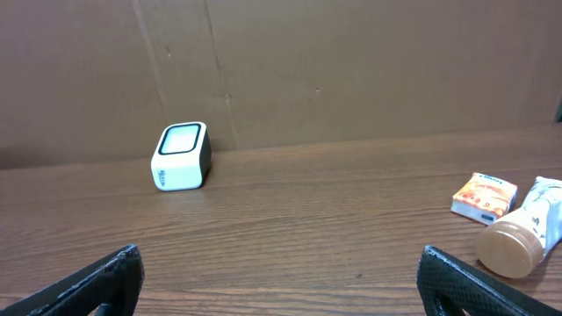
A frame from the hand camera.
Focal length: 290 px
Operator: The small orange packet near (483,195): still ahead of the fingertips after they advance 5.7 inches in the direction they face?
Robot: Yes.
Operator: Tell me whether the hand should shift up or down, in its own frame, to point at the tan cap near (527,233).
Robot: down
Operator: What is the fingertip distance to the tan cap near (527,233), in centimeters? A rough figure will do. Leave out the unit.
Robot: 29
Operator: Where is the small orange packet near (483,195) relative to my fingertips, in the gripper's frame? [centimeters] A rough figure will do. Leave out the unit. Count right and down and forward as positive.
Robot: 25, 12, 23
